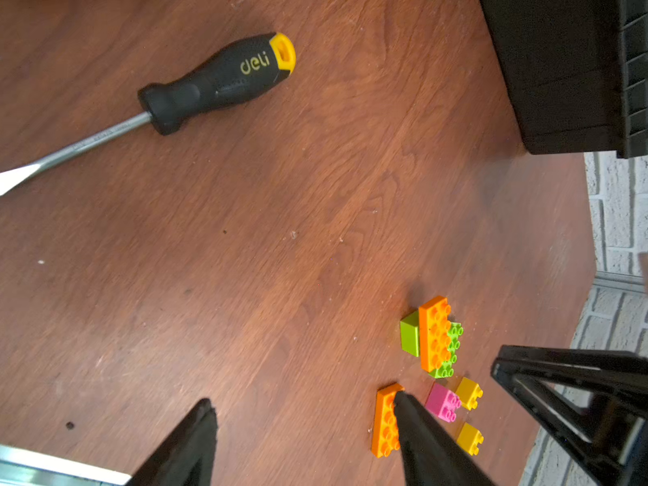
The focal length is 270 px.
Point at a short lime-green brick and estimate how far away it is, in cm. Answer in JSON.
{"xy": [410, 335], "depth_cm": 27.4}
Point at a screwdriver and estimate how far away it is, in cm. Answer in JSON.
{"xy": [216, 81], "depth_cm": 14.0}
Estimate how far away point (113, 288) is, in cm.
14.7
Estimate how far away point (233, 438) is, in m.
0.197
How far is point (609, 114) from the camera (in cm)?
29.7
